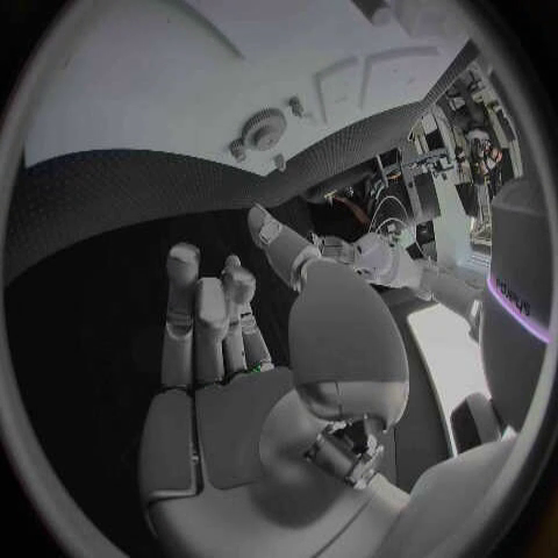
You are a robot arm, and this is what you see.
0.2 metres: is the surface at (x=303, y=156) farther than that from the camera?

yes

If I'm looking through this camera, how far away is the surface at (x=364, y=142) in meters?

0.346

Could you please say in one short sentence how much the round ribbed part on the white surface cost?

I'm sorry, but its price can't be told from the photo.

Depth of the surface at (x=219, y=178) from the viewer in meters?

0.262

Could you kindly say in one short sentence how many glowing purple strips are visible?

There is one glowing purple strip, on the right side.

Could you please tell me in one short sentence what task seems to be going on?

A robot with jointed hands seems to be getting ready to handle small parts on a white surface.

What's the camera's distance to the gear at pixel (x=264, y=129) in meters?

0.160

